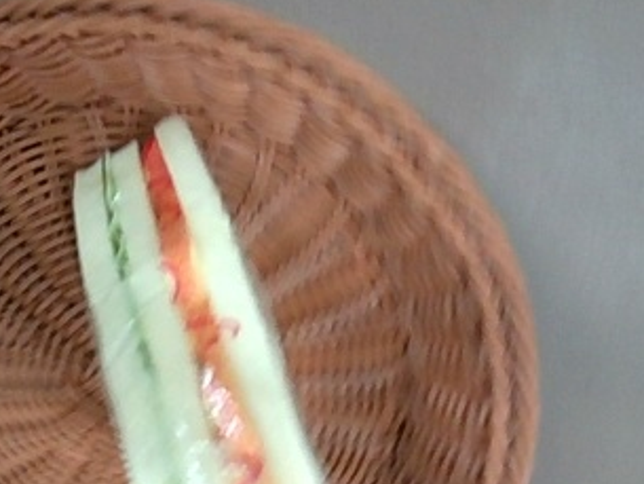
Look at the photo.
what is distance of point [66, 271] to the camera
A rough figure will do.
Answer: 30 centimeters.
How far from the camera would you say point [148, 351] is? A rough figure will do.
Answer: 23 centimeters.
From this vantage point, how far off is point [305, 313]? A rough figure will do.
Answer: 31 centimeters.
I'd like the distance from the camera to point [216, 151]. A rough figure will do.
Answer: 30 centimeters.
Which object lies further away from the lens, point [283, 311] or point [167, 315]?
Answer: Point [283, 311].
